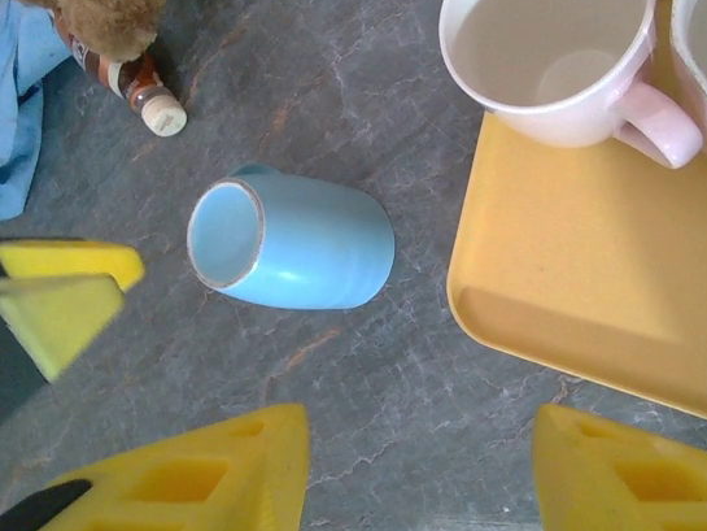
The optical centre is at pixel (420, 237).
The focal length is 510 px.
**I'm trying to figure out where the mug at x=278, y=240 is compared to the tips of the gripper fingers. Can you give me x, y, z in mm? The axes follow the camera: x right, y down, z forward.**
(-72, -33, 161)

